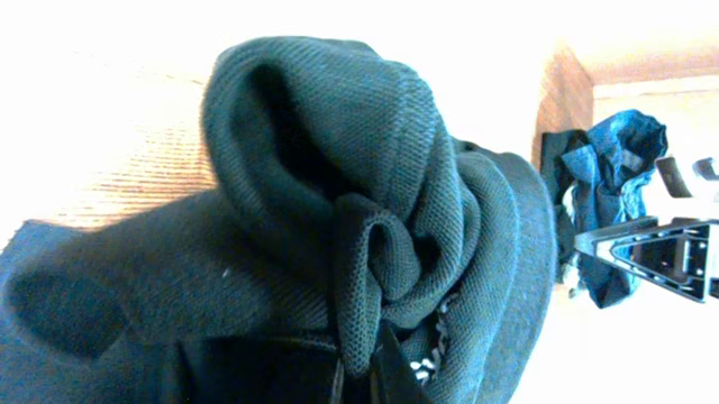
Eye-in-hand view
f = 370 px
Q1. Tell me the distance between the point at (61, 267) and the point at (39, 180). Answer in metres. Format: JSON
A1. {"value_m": 0.042}

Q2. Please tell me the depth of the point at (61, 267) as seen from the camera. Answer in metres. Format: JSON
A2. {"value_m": 0.117}

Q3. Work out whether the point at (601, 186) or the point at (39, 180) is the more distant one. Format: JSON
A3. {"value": "point at (601, 186)"}

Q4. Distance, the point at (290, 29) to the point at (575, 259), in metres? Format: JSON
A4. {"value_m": 0.563}

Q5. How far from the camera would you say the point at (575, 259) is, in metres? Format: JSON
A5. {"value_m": 0.578}

